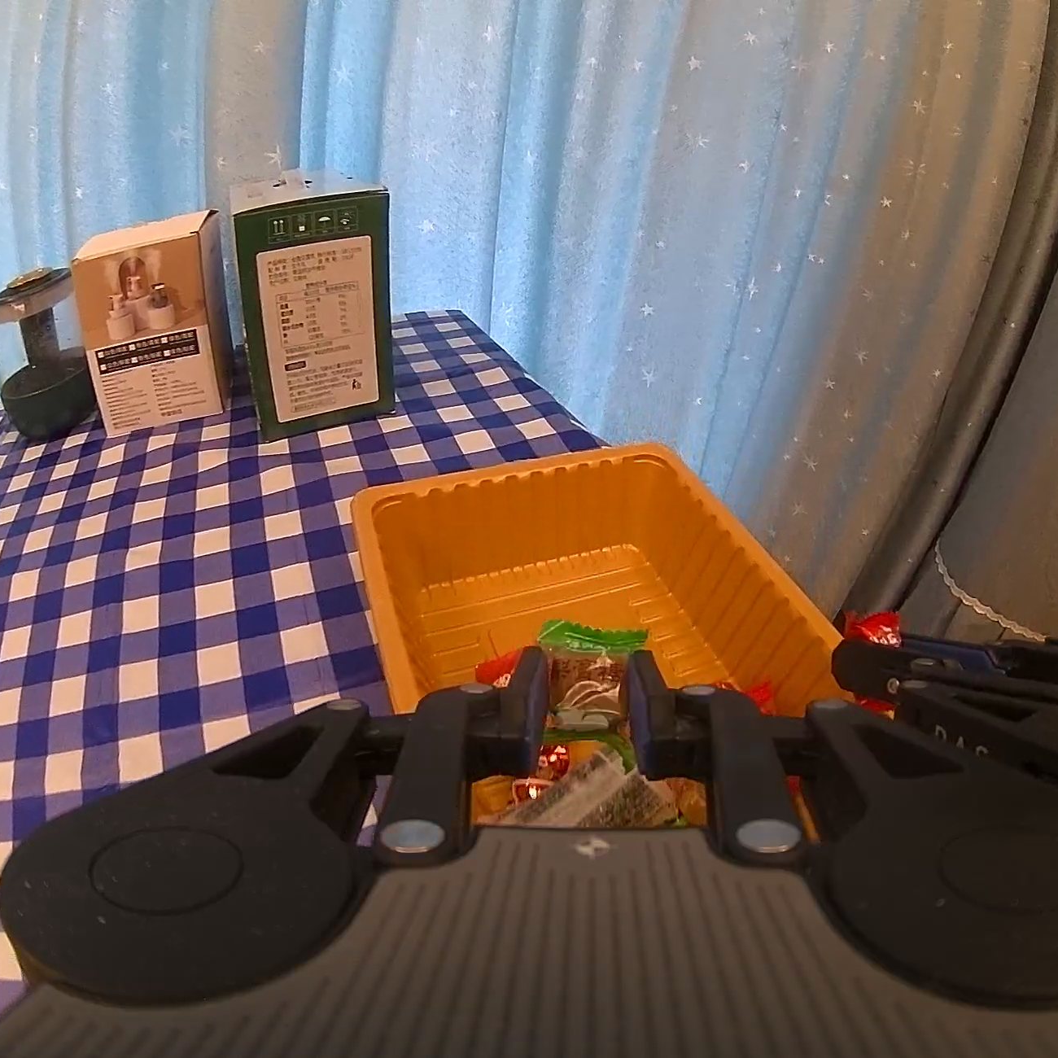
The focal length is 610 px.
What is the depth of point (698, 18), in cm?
59.1
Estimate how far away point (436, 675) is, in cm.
32.2
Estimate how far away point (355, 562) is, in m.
0.386
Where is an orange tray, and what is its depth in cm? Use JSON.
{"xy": [614, 538], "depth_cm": 42.5}
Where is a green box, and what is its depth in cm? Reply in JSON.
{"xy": [311, 237], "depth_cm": 40.1}
